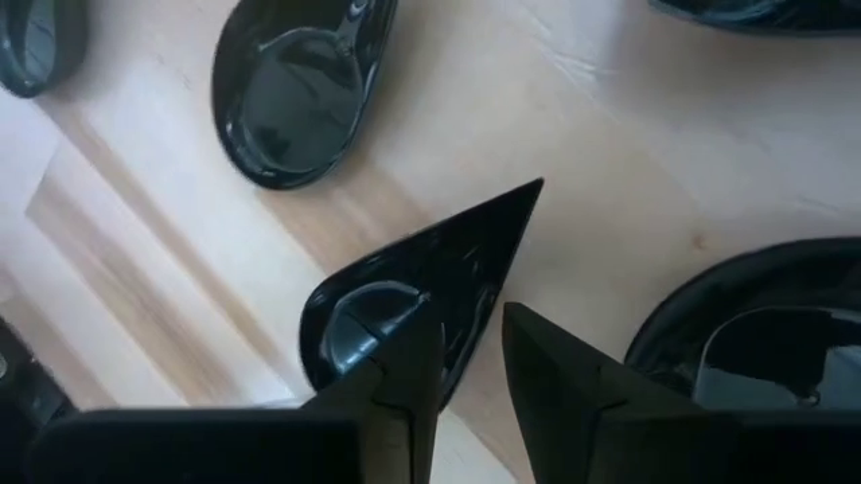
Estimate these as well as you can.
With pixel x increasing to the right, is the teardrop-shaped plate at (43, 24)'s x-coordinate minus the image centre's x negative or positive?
negative
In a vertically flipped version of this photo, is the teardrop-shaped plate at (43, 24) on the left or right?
left
